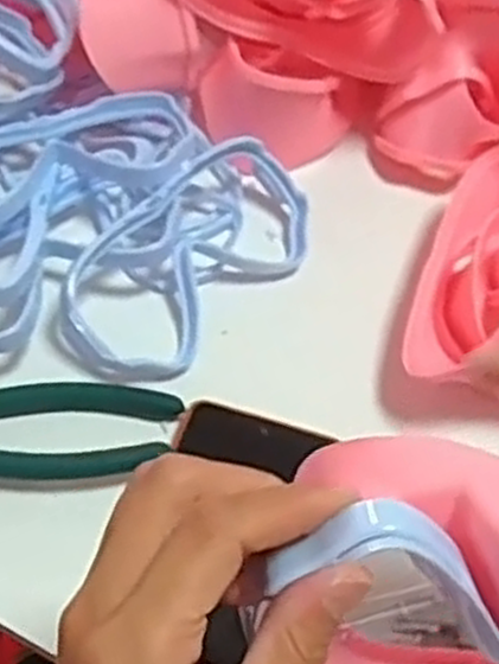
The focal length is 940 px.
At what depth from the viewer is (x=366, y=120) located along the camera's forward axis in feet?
1.898

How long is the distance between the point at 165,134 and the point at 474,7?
0.174 m

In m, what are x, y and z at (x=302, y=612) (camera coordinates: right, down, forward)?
(0.014, 0.072, 0.237)

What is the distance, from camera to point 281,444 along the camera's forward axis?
1.453 ft

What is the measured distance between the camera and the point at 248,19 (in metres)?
0.543

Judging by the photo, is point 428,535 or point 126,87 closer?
point 428,535

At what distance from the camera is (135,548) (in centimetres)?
24.1

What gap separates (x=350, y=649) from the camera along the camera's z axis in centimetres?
29.9

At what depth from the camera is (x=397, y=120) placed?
1.824ft

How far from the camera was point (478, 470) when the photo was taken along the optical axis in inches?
10.27

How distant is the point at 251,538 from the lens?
0.233 meters

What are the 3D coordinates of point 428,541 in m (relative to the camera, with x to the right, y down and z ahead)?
(0.047, 0.056, 0.252)

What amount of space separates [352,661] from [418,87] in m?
0.343

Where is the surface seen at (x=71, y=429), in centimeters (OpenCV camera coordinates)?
(-8.7, 4.8, 45.1)

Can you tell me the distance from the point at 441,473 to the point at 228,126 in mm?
338

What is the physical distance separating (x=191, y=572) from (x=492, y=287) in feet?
0.939

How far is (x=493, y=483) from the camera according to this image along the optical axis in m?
0.258

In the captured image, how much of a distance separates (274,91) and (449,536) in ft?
1.103

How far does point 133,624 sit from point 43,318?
29.5 cm
